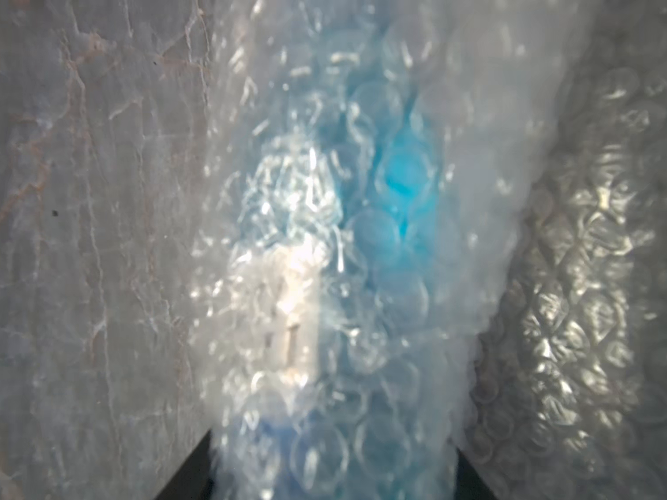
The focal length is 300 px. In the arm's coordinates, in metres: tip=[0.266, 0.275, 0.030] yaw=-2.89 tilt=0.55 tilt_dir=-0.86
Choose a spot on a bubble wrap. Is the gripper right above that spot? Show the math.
Bubble wrap: at (605, 439)
Spot straight below the gripper: (333, 404)
Error right in the picture ≈ 0.083 m
Error up in the picture ≈ 0.001 m
Picture right, in the arm's axes = (cos(yaw), sin(yaw)) = (cos(-2.89), sin(-2.89)) = (-0.969, -0.249)
Picture up, in the arm's axes = (-sin(yaw), cos(yaw)) = (0.249, -0.969)
Move = error right · picture right + error up · picture up = 0.083 · (-0.969, -0.249) + 0.001 · (0.249, -0.969) = (-0.080, -0.022) m
Goal = tip + move = (0.266, 0.275) + (-0.080, -0.022) = (0.186, 0.253) m
Length of the move = √((-0.080)² + (-0.022)²) = 0.083 m
Lined up (within 0.02 m)? 0.083 ≥ 0.02, so no
